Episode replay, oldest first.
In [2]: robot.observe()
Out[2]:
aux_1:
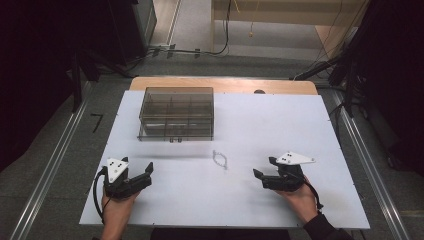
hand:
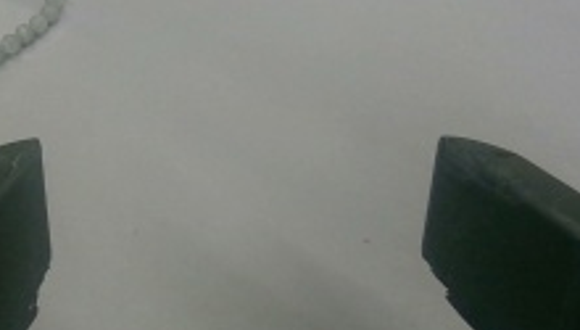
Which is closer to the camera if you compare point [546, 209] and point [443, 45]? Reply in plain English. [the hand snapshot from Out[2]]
Measured from the camera, the closer of point [546, 209] and point [443, 45] is point [546, 209].
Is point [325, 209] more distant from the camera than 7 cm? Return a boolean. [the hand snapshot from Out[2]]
true
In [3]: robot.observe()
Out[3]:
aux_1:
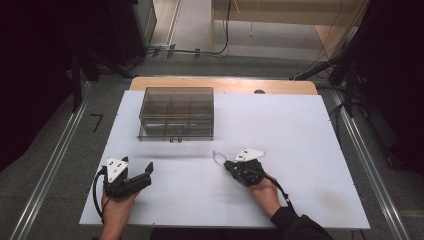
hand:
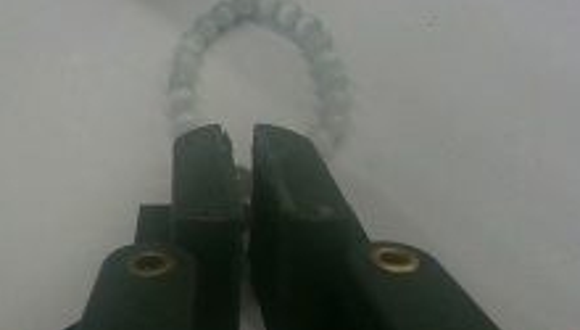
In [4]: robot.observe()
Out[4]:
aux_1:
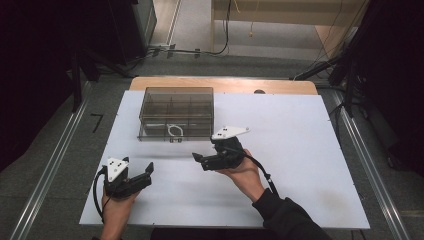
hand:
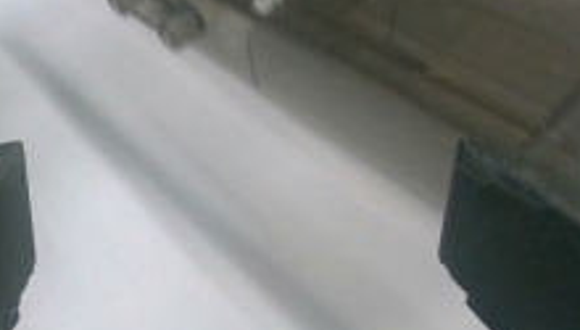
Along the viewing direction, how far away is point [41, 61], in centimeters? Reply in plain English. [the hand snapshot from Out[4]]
The camera is separated from point [41, 61] by 28.2 cm.
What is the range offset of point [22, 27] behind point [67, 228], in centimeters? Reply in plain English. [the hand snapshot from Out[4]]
How much farther point [22, 27] is than point [67, 228] from the camera: 7.6 cm.
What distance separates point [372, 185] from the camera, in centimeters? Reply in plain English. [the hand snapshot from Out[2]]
The depth of point [372, 185] is 15.2 cm.
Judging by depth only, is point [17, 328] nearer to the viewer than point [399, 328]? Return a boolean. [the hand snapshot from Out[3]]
false
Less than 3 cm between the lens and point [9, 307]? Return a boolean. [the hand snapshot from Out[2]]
false
